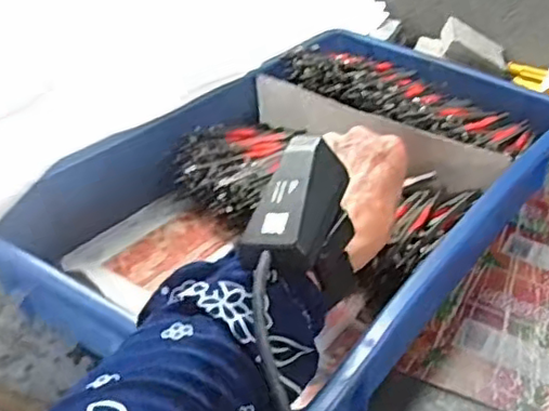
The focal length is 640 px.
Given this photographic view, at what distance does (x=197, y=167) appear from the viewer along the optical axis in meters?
0.551

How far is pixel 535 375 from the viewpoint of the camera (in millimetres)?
411

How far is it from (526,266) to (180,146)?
0.305 meters

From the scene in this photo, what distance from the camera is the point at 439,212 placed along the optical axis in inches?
19.54

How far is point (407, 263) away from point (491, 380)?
0.099 meters

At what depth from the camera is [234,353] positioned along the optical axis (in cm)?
27.5

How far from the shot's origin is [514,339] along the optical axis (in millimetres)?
439

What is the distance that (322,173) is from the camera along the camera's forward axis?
310mm

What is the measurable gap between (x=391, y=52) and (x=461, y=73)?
83mm

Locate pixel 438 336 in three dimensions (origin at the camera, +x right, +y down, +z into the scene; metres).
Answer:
(0.116, 0.093, 0.442)

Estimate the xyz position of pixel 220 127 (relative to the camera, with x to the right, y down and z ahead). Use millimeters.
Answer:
(-44, -69, 588)

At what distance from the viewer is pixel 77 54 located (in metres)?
0.658

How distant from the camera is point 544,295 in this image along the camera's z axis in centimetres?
47.2

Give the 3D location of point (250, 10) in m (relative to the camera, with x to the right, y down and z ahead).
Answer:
(-0.020, -0.197, 0.674)

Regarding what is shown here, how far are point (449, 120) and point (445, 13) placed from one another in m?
0.313

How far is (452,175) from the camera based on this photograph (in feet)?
1.758
